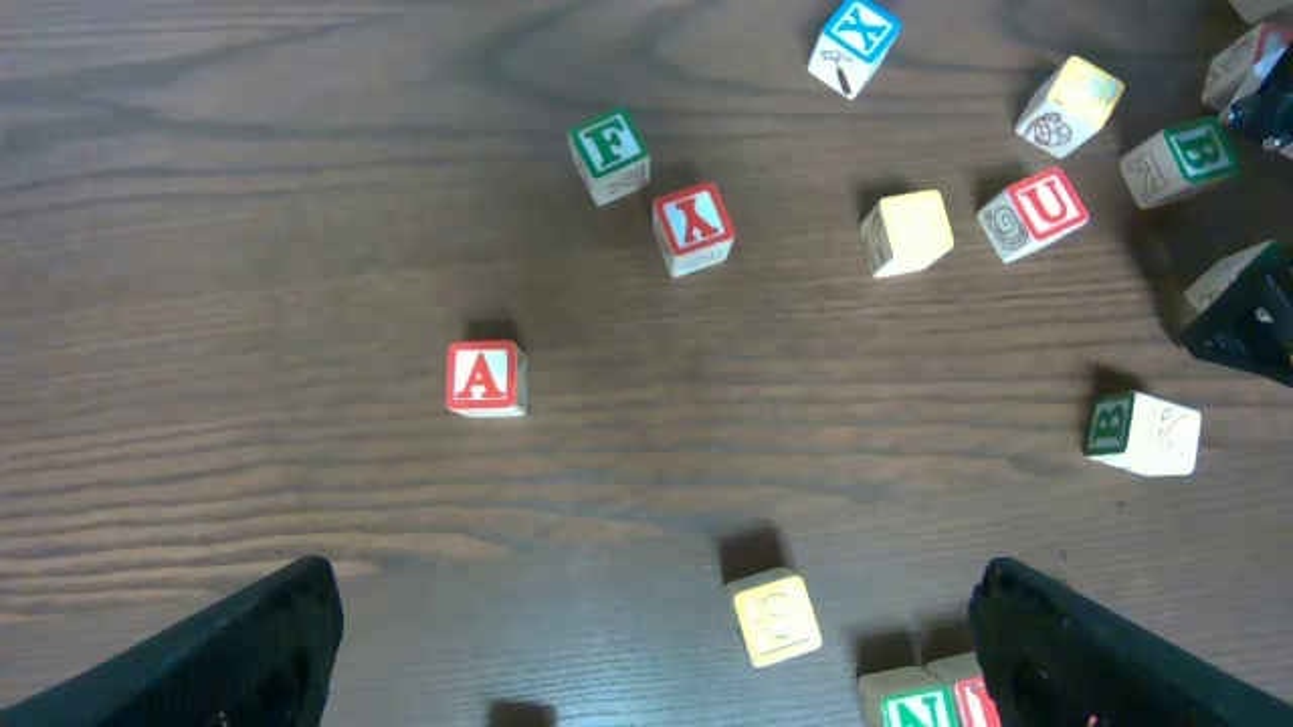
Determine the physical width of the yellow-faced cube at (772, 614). Around 3.2cm, I'd say.
